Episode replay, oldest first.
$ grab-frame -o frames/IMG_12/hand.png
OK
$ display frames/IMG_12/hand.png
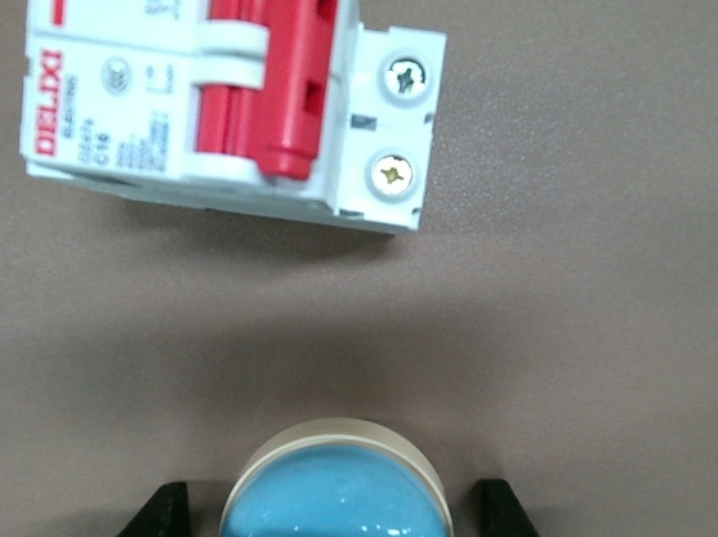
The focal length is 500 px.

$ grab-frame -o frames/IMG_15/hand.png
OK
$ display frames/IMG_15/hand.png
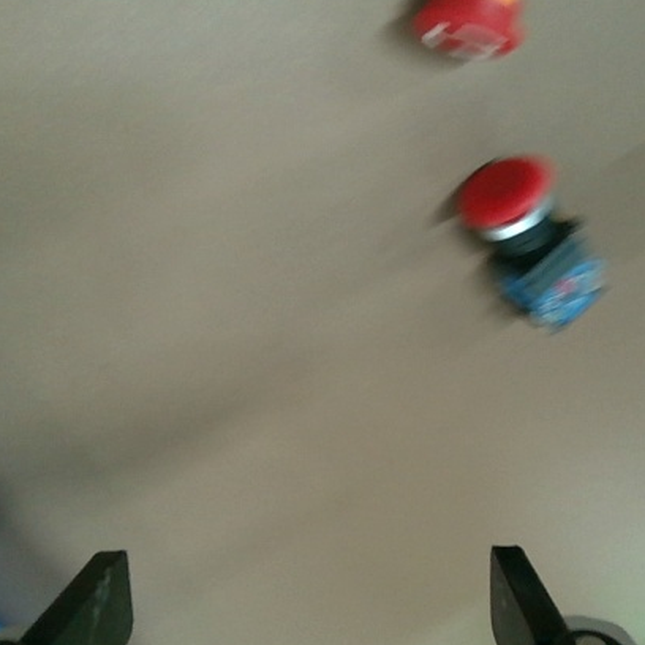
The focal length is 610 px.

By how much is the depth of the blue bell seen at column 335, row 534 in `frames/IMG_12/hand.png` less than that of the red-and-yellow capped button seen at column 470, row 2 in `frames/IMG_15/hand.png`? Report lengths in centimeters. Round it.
10

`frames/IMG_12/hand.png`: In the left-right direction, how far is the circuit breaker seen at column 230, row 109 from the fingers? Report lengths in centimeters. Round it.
left 1

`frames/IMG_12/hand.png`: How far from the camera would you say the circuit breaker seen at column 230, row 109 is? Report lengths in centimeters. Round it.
7

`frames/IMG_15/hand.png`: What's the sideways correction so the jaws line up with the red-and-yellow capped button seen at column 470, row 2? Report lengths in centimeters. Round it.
right 5

